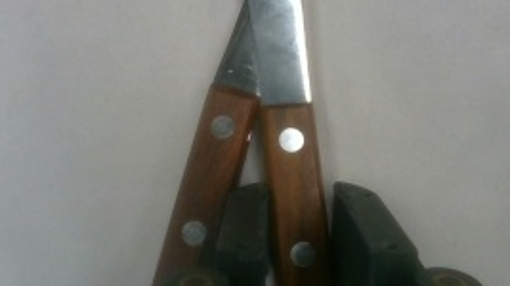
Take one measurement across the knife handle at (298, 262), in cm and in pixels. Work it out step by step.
True span ≈ 1.1 cm
Endpoints: (275, 265), (327, 259)
Span in the image = √((327 − 275)² + (265 − 259)²) = 52 px
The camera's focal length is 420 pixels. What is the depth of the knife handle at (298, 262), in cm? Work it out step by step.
Depth = focal length × true span ÷ span in the image = 420 × 1.1 ÷ 52 = 8.9 cm
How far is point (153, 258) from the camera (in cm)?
11.0
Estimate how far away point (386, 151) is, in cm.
11.1
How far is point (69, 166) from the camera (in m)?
0.11
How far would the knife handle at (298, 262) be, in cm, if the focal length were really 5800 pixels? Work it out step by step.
Depth = focal length × true span ÷ span in the image = 5800 × 1.1 ÷ 52 = 122.7 cm
